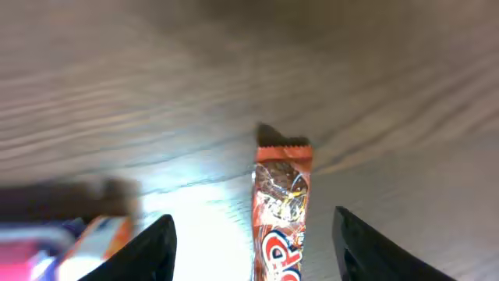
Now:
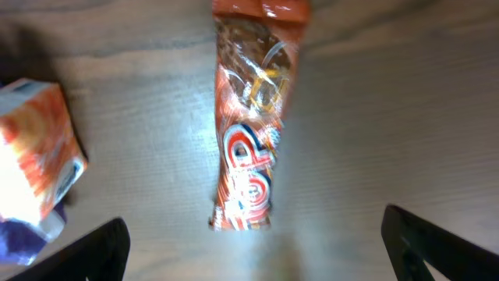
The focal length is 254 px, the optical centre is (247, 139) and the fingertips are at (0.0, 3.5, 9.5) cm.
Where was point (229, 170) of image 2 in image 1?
[268, 270]
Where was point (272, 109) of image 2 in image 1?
[299, 219]
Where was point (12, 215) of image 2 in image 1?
out of view
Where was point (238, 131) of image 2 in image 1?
[273, 237]
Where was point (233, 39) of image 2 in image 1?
[270, 175]
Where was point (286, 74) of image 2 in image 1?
[305, 192]
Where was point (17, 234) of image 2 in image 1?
out of view
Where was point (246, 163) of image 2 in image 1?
[282, 263]
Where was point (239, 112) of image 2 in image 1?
[273, 222]
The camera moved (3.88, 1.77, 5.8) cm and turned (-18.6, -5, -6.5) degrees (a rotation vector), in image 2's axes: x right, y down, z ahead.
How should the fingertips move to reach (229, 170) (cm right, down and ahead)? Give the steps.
Match in image 1: (268, 270)
Lens distortion: small
With the camera's turn undone = (268, 270) rotated by (18.6, 5, 6.5) degrees = (278, 181)
Shift in x = 278 - 229 = 49 px
Pixels from centre = 278 - 247 = 31 px
Depth = (focal length · move right - pixels from centre · move ahead) / shift = (254 · 3.88 - 31 · 5.8) / 49 = (985.52 - 179.8) / 49 = 805.72 / 49 = 16.4 cm
Right of the camera = (x - centre x) · depth / focal length = (229 - 247) · 16.4 / 254 = -1.2 cm
Down from the camera = (y - centre y) · depth / focal length = (170 - 139) · 16.4 / 254 = 2.0 cm
Offset = (right, down, depth) - fingertips = (-1.2, 2.0, 16.4) - (0.0, 3.5, 9.5) = (-1.2, -1.5, 6.9) cm
Between the fingers? no
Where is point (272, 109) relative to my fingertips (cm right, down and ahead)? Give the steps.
Match in image 1: (299, 219)
Lens distortion: small
With the camera's turn undone = (299, 219) rotated by (18.6, 5, 6.5) degrees = (315, 141)
Shift in x = 315 - 272 = 43 px
Pixels from centre = 315 - 247 = 68 px
Depth = (focal length · move right - pixels from centre · move ahead) / shift = (254 · 3.88 - 68 · 5.8) / 43 = (985.52 - 394.4) / 43 = 591.12 / 43 = 13.7 cm
Right of the camera = (x - centre x) · depth / focal length = (272 - 247) · 13.7 / 254 = 1.3 cm
Down from the camera = (y - centre y) · depth / focal length = (109 - 139) · 13.7 / 254 = -1.6 cm
Offset = (right, down, depth) - fingertips = (1.3, -1.6, 13.7) - (0.0, 3.5, 9.5) = (1.3, -5.1, 4.2) cm
Between the fingers? no
